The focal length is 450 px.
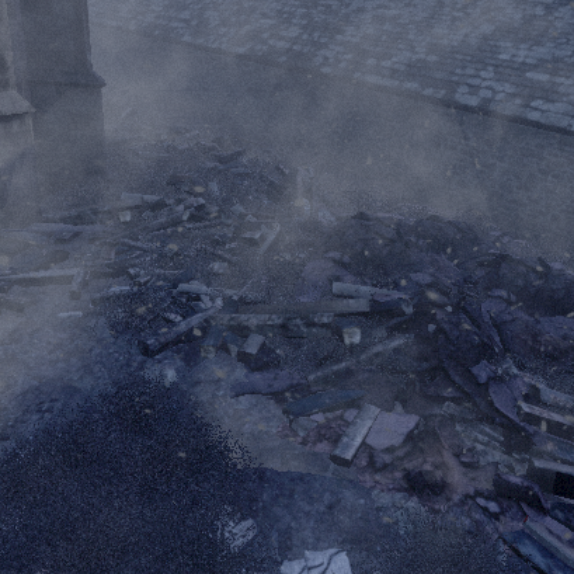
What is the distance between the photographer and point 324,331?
578 cm

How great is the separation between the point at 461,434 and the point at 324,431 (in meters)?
1.52

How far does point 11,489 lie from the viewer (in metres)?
3.97

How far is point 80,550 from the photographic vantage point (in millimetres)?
3595

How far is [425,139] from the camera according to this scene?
11.6 metres

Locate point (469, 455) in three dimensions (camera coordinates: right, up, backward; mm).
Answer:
(1929, -1732, -4736)

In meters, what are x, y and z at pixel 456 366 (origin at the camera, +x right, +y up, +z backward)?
(2.06, -0.94, -5.35)

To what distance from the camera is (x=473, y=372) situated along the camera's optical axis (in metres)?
5.24

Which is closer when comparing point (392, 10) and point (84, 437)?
point (84, 437)

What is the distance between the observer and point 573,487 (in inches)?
170

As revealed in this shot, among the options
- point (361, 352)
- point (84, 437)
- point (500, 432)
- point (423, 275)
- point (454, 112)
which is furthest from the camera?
point (454, 112)

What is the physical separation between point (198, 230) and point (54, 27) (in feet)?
16.4

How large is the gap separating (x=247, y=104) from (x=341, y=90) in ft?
14.9

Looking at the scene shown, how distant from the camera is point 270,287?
730 cm

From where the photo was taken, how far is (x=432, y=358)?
557cm

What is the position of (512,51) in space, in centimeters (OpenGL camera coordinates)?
(584, 608, -1043)

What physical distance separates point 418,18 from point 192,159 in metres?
7.98

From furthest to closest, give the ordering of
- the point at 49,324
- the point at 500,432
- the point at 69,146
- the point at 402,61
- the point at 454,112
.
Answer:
the point at 402,61
the point at 454,112
the point at 69,146
the point at 49,324
the point at 500,432

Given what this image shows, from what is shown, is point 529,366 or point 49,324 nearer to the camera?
point 529,366

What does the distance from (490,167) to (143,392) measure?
9.57m

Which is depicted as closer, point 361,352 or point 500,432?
point 500,432

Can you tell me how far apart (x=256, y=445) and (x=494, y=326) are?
3792 mm

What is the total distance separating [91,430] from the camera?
4.53 meters
